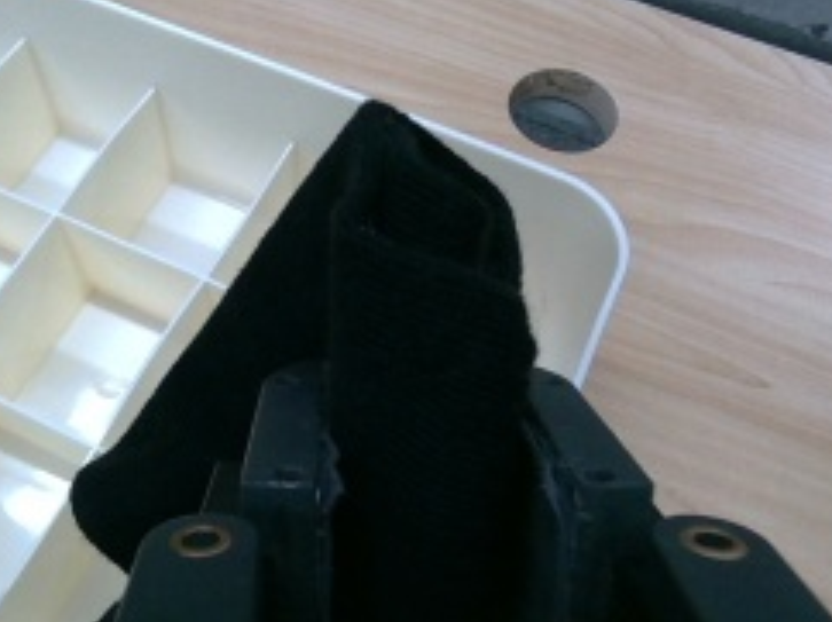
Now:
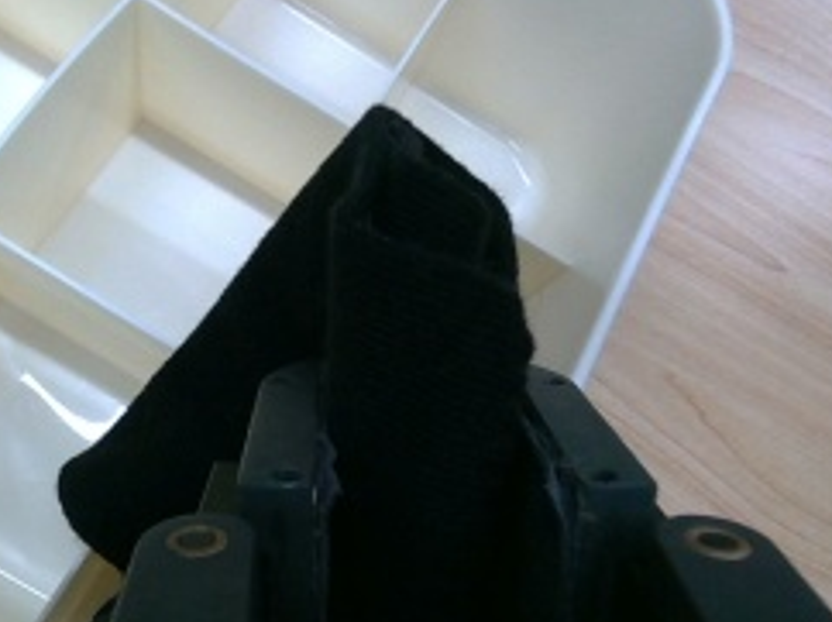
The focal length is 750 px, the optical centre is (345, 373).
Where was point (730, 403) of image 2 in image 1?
[730, 509]
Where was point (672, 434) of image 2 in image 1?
hidden
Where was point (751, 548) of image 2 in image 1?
on the gripper
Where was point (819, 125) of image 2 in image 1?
[784, 255]
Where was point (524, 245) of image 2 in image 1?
hidden
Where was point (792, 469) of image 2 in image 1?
[800, 561]
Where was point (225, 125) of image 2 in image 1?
hidden
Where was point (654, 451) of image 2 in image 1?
hidden
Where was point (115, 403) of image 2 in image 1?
hidden
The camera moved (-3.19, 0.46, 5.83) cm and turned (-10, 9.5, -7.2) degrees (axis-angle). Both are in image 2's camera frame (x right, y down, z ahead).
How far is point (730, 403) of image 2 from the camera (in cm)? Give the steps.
Same point in image 1: (730, 509)
Lens distortion: small
With the camera's turn undone = (730, 509) rotated by (10, -9.5, 7.2) degrees = (568, 408)
Disparity in x = 568 - 730 = -162 px
Pixels from centre = 568 - 345 = 223 px
Depth = (focal length * move right - pixels from centre * move ahead) / disparity = (750 * (-3.19) - 223 * 5.83) / (-162) = (-2392.5 - 1300.09) / (-162) = -3692.59 / (-162) = 22.8 cm
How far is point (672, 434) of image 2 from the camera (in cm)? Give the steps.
Same point in image 1: hidden, so can't triangulate
Depth by eye: about 22.1 cm
